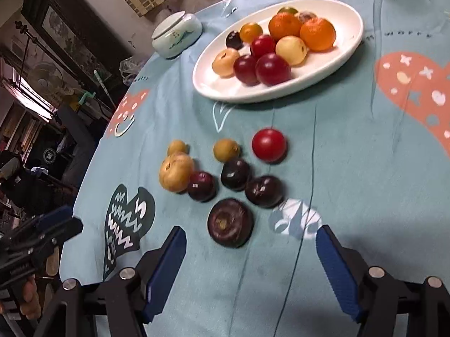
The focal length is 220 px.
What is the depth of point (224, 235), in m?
0.175
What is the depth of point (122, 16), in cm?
101.4
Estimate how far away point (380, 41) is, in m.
0.207
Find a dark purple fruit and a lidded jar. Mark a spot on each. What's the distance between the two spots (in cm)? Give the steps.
Dark purple fruit: pixel (231, 222), depth: about 17.7 cm
Lidded jar: pixel (176, 35), depth: about 41.4 cm
Gap across the image: about 39.2 cm
Depth gap = 41.4 - 17.7 = 23.7 cm
Straight-line distance = sqrt(gap across the image^2 + depth gap^2) = sqrt(39.2^2 + 23.7^2) = 45.8 cm
